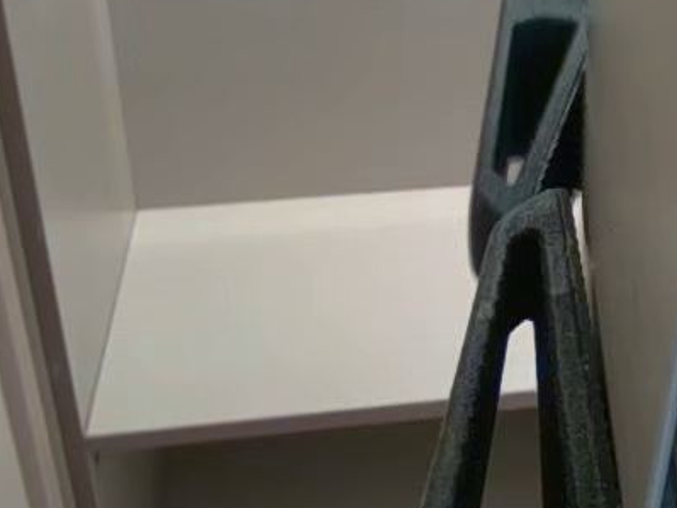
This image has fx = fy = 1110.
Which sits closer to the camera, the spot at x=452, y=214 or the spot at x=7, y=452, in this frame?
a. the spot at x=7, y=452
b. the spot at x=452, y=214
a.
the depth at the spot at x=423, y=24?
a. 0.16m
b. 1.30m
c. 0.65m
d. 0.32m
b.
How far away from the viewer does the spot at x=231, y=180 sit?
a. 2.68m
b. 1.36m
b.
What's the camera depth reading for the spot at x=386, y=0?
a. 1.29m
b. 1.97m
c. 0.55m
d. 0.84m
a.
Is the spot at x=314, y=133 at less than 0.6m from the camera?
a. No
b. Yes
a.
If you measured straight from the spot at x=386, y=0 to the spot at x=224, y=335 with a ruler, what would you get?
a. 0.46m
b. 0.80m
a.
